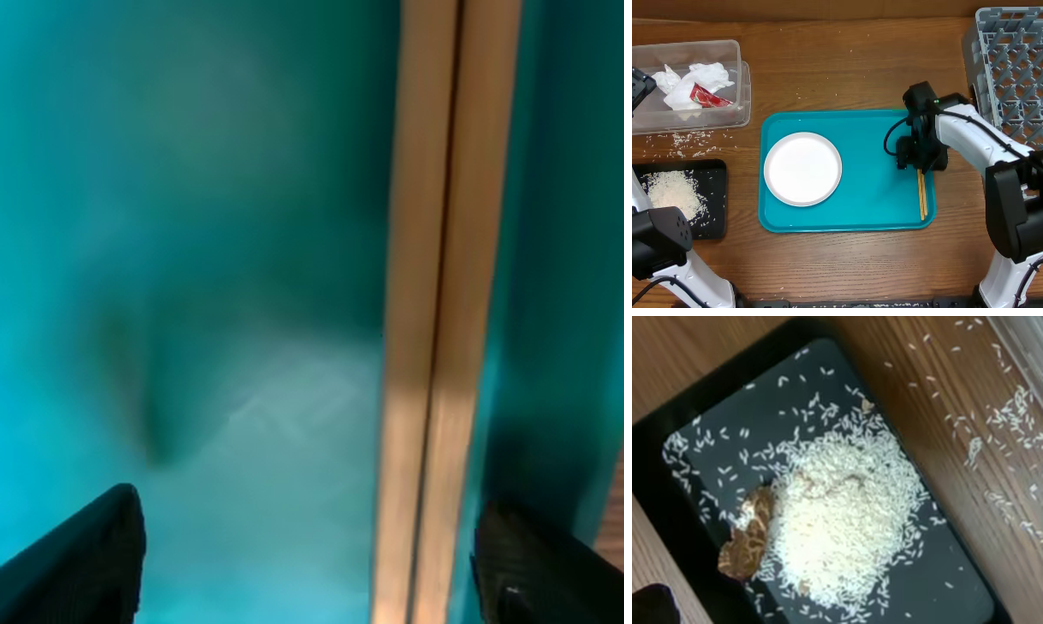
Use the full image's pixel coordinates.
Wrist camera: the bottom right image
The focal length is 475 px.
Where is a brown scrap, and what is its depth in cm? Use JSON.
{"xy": [749, 538], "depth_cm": 34.9}
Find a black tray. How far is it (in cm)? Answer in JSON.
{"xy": [940, 617], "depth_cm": 36.0}
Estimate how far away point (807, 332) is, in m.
0.35
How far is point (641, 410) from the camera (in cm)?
37.2
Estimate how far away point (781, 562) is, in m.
0.37
